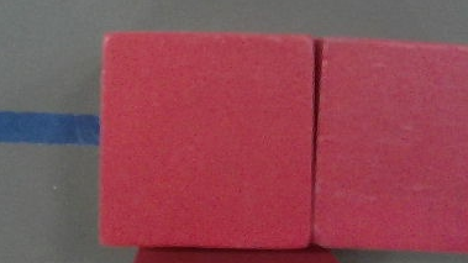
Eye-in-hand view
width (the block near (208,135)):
5.2 cm
